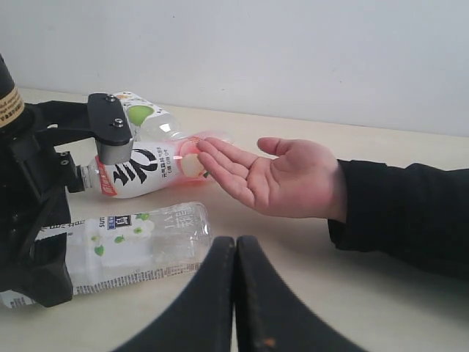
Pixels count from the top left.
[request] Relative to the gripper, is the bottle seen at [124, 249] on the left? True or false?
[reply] true
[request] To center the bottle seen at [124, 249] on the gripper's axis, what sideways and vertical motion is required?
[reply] The gripper should go 9.4 cm left and 10.9 cm down.
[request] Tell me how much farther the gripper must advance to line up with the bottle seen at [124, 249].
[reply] Looks like 17.1 cm.
